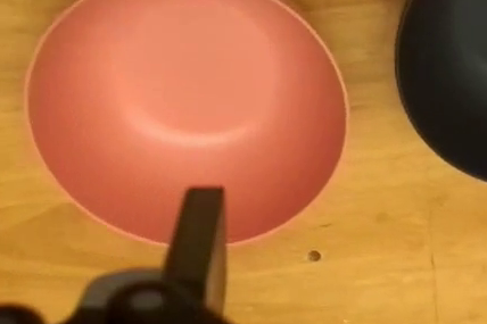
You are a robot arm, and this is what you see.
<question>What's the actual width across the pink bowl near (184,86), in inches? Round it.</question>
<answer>7 inches.</answer>
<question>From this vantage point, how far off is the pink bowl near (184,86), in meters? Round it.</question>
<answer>0.50 meters.</answer>
